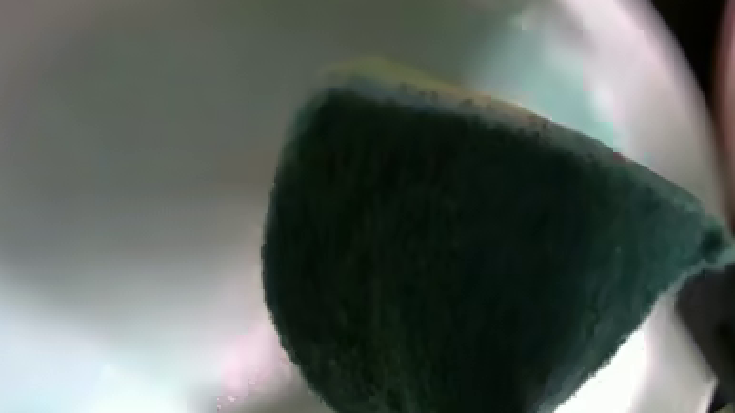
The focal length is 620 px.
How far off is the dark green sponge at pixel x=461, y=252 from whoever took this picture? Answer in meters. 0.081 meters.
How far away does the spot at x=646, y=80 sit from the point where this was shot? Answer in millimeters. 138 millimeters.
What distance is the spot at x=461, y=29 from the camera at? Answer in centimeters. 13.5 centimeters.
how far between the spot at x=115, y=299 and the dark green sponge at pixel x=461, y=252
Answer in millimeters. 74 millimeters.
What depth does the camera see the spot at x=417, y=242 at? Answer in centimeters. 8.3 centimeters.
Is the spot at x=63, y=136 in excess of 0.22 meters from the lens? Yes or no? No.
